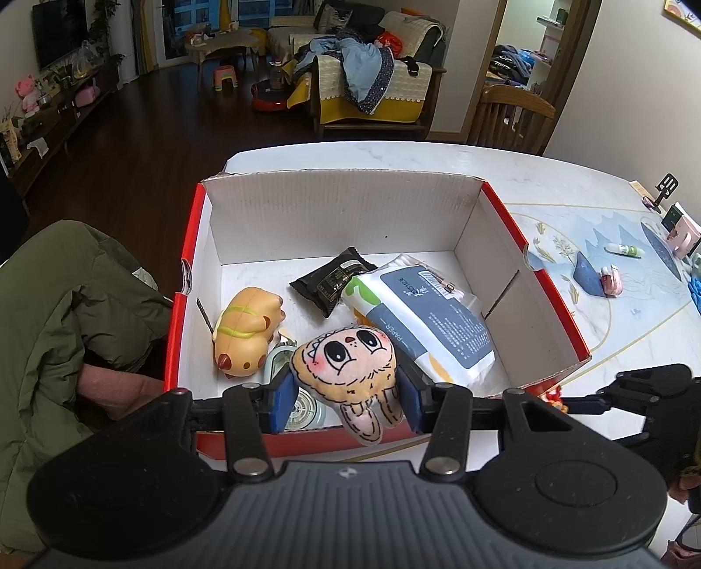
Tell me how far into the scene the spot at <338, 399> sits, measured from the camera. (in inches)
5.1 inches
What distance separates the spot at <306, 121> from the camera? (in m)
2.076 meters
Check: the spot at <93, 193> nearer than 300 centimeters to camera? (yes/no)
yes
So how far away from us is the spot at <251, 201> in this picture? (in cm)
28.3 centimeters
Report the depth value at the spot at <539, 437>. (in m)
0.062 meters
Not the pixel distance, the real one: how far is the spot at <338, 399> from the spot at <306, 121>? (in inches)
91.6 inches
